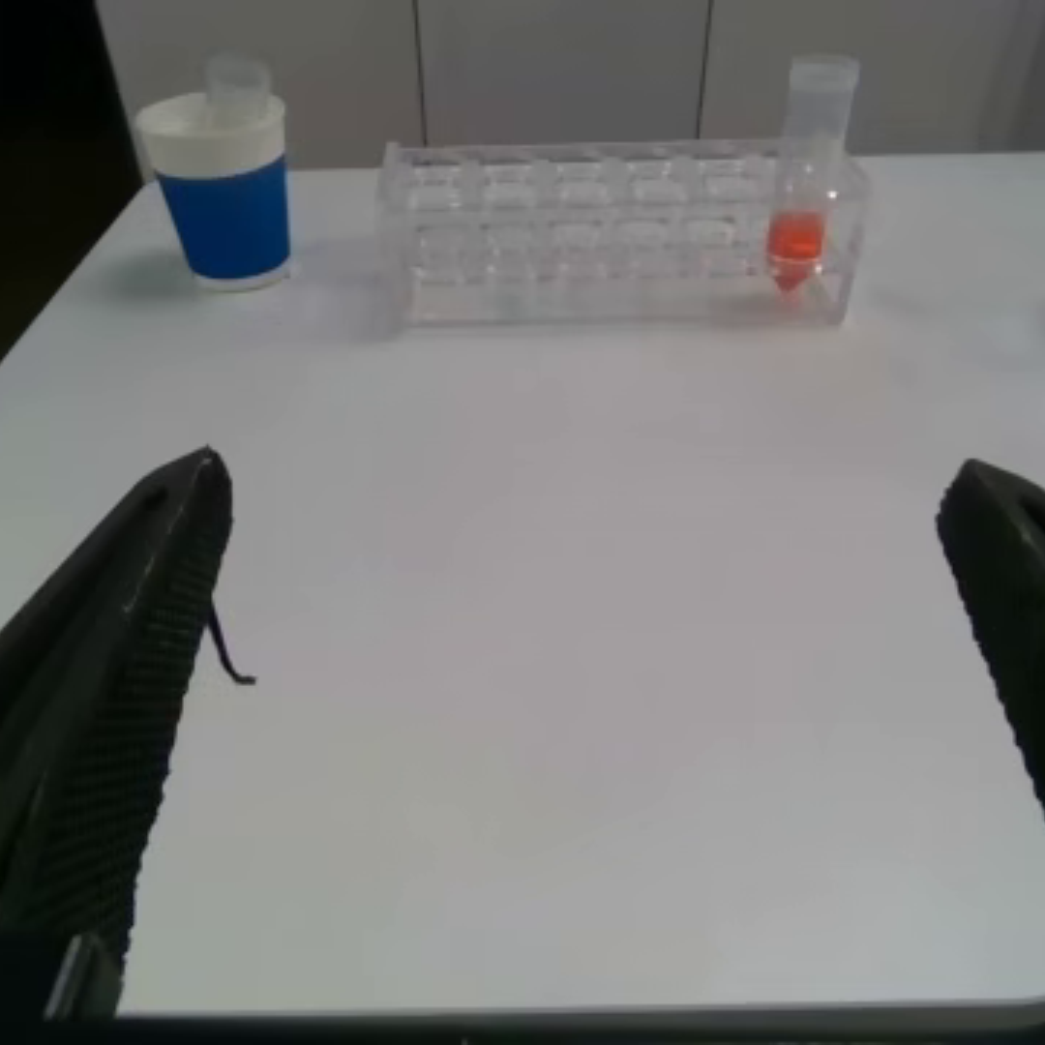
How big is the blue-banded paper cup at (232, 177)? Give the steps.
Actual size ≈ 10.7 cm
Edges: (201, 94), (270, 279)
Size in pixels = √((270 − 201)² + (279 − 94)²) = 197 px
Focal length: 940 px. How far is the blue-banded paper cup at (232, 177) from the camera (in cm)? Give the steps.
Distance from the camera = focal length × actual size ÷ size in pixels = 940 × 10.7 ÷ 197 = 51.1 cm
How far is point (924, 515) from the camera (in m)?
0.374
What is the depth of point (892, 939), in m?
0.247
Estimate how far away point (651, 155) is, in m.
0.498
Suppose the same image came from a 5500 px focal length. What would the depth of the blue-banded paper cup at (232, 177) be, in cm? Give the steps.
Distance from the camera = focal length × actual size ÷ size in pixels = 5500 × 10.7 ÷ 197 = 298.7 cm
